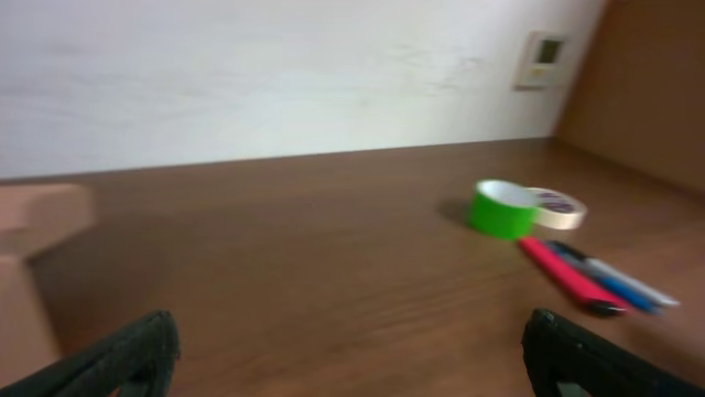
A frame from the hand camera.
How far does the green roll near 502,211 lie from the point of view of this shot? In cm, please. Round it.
47 cm
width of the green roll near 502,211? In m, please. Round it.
0.08 m
